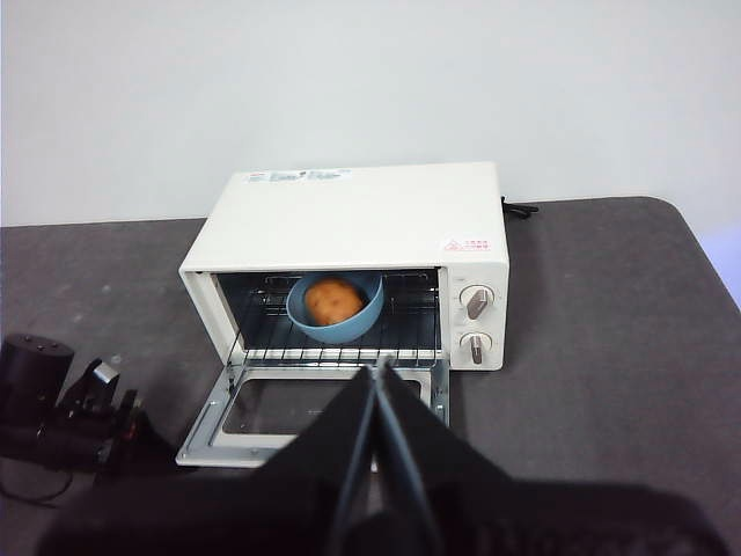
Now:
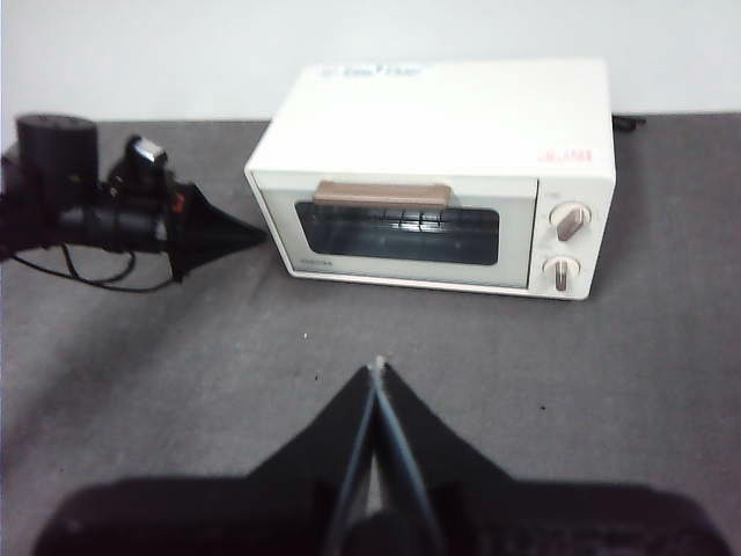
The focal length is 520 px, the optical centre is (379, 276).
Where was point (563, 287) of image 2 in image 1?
[479, 360]
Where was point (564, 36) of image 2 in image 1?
[462, 141]
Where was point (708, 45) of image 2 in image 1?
[581, 145]
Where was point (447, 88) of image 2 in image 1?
[363, 190]
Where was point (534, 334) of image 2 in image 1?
[459, 405]
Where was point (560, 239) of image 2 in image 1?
[471, 317]
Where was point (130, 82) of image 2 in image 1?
[59, 189]
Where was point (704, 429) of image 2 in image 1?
[614, 481]
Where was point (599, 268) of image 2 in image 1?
[508, 340]
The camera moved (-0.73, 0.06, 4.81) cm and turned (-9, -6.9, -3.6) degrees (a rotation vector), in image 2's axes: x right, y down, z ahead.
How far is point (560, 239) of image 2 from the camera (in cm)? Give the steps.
Same point in image 1: (471, 317)
Lens distortion: small
Without the rotation = (471, 317) rotated by (9, 6.9, 3.6) degrees = (537, 243)
Shift in x = 537 - 560 = -23 px
Pixels from centre = 537 - 379 = 158 px
Depth = (focal length × move right - pixels from centre × move ahead) / shift = (520 × (-0.73) - 158 × 4.81) / (-23) = (-379.6 - 759.98) / (-23) = -1139.58 / (-23) = 49.5 cm
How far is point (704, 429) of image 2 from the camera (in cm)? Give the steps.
Same point in image 1: (614, 481)
Lens distortion: small
Without the rotation = (614, 481) rotated by (9, 6.9, 3.6) degrees = (668, 417)
Shift in x = 668 - 704 = -36 px
Pixels from centre = 668 - 379 = 289 px
Depth = (focal length × move right - pixels from centre × move ahead) / shift = (520 × (-0.73) - 289 × 4.81) / (-36) = (-379.6 - 1390.09) / (-36) = -1769.69 / (-36) = 49.2 cm
